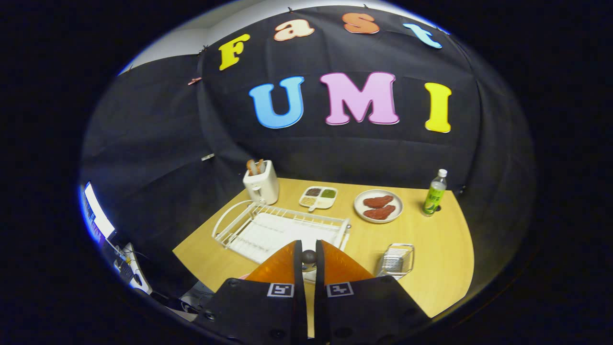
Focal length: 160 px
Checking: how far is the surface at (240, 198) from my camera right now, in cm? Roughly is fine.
75

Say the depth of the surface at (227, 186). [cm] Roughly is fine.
102

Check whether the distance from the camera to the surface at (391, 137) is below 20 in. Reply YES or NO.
NO

